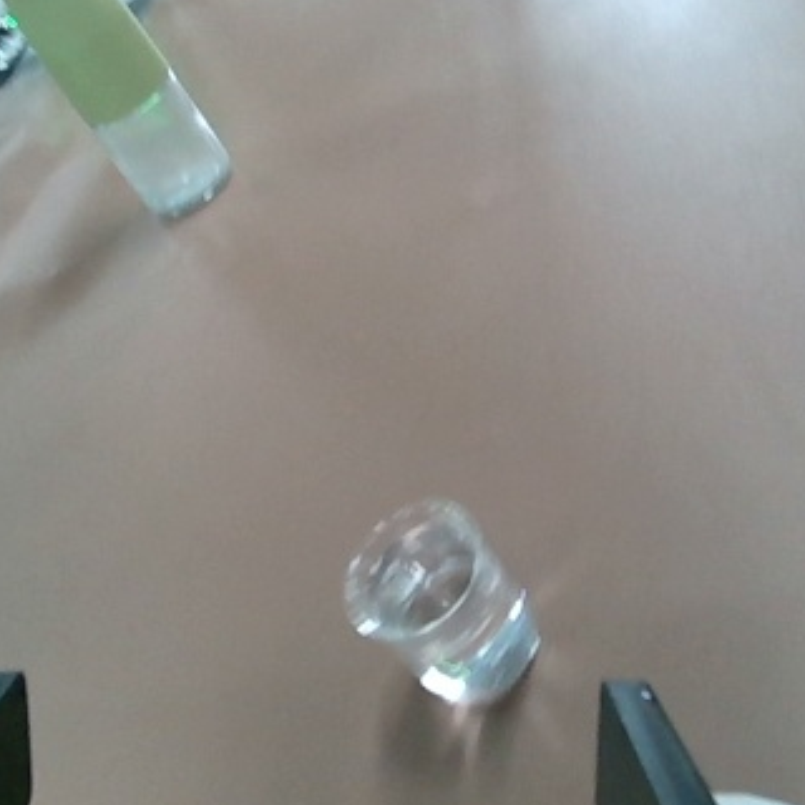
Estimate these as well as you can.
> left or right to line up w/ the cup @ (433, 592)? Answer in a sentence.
To center on the cup @ (433, 592), the arm must translate right.
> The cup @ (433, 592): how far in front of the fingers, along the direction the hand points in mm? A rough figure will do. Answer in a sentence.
The gripper's remaining advance to be level with the cup @ (433, 592) is 171 mm.
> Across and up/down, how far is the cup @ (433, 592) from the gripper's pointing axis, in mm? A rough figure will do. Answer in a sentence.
The sideways and vertical offset from the gripper's axis to the cup @ (433, 592) is 29 mm right and 47 mm down.
